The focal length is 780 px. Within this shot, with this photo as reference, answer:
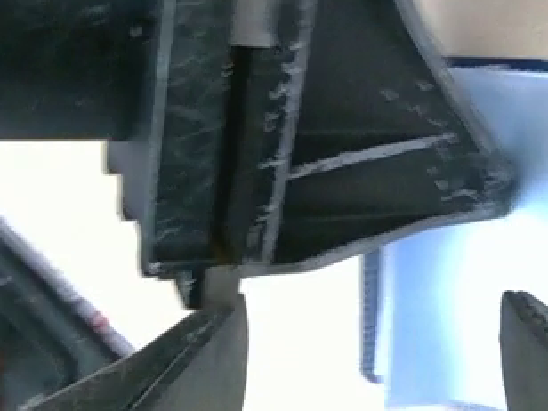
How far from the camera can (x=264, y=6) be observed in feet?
0.405

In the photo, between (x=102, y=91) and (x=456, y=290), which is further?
(x=456, y=290)

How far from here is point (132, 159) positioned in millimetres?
139

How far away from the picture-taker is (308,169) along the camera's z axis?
0.157 m

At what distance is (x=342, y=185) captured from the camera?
0.171 meters

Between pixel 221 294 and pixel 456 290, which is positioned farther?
pixel 456 290

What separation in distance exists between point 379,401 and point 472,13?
0.130 meters

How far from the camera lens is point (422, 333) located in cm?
23.0

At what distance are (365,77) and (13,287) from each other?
0.959ft

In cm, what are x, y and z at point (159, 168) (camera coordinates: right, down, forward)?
(-1.8, -0.6, 12.7)

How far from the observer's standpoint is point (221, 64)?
12.2 centimetres

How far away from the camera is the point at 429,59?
0.157m

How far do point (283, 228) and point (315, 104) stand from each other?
2.7cm

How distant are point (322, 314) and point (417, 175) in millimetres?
102

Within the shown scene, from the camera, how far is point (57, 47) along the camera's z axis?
0.123 metres

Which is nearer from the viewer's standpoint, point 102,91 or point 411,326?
point 102,91

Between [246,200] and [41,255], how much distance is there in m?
0.278

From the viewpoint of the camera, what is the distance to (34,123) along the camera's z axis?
0.132 m

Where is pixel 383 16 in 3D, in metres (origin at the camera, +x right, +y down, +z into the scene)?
(0.022, -0.037, 0.150)

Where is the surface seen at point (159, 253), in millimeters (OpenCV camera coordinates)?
(-19, 8, 134)

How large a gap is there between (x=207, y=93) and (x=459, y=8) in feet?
0.360
